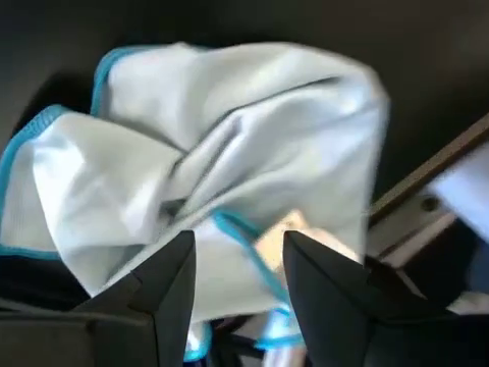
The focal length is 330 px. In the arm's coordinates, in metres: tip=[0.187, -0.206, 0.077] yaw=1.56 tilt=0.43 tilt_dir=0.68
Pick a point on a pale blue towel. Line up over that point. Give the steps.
Pale blue towel: at (186, 174)
Spot straight below the gripper: (191, 139)
Gap right in the picture ≈ -0.005 m
Gap up in the picture ≈ -0.017 m
Picture right, in the arm's axes = (cos(yaw), sin(yaw)) = (cos(1.56), sin(1.56)) = (0.011, 1.000)
Picture up, in the arm's axes = (-sin(yaw), cos(yaw)) = (-1.000, 0.011)
Move = gap right · picture right + gap up · picture up = -0.005 · (0.011, 1.000) + (-0.017) · (-1.000, 0.011) = (0.017, -0.005) m
New position = tip + move = (0.187, -0.206) + (0.017, -0.005) = (0.204, -0.211) m
Length of the move = √(0.017² + (-0.005)²) = 0.018 m
Lined up already (within 0.02 m)? 0.018 < 0.02, so yes
